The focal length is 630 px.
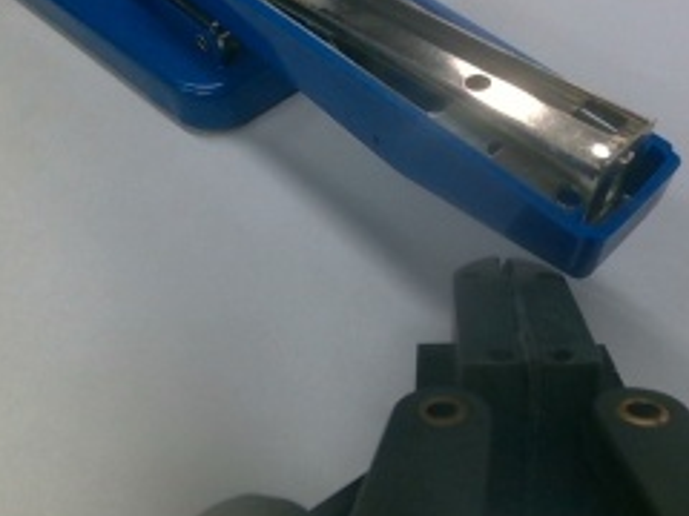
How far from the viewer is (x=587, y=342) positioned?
0.071 metres

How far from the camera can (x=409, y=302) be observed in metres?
0.116

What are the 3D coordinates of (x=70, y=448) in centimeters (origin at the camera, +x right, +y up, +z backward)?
(-4.3, -3.0, -10.6)

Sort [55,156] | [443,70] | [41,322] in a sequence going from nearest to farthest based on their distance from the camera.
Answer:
[443,70], [41,322], [55,156]

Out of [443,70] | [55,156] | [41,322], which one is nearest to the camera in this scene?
[443,70]

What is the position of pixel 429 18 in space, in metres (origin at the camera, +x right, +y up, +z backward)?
(0.015, 0.041, -0.106)

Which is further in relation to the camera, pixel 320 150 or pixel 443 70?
pixel 320 150

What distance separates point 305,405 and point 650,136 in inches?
2.74

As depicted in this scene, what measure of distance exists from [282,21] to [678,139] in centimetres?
9.2

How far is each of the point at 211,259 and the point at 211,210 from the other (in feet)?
0.038

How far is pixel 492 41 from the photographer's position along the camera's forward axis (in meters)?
0.101

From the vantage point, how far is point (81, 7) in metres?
0.153

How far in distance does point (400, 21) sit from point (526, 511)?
8.0 cm

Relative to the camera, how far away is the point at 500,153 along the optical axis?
0.091 metres

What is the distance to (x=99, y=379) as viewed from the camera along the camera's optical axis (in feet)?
0.369

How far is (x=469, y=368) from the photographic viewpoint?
7.1 cm

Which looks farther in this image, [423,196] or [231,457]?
[423,196]

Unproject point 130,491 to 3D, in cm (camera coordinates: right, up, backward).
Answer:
(-3.2, -3.6, -10.2)

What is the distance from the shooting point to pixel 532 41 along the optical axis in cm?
15.6

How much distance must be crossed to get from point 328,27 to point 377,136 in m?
0.021

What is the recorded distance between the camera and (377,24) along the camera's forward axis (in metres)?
0.107

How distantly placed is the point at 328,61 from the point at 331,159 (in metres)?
0.031

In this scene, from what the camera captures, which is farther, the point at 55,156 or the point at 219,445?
the point at 55,156
